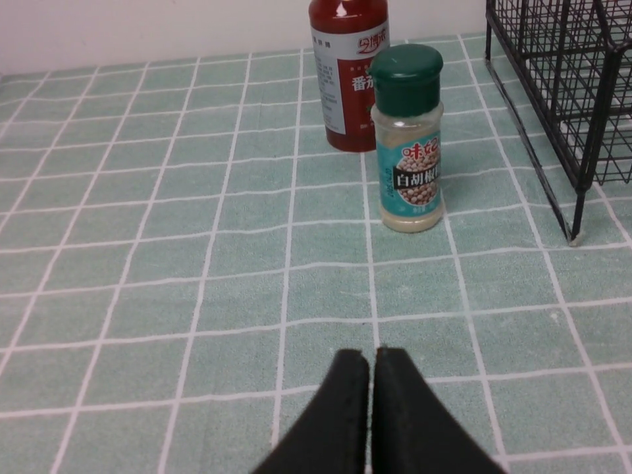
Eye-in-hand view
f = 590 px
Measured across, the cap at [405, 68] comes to 33mm.
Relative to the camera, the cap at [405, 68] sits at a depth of 295mm.
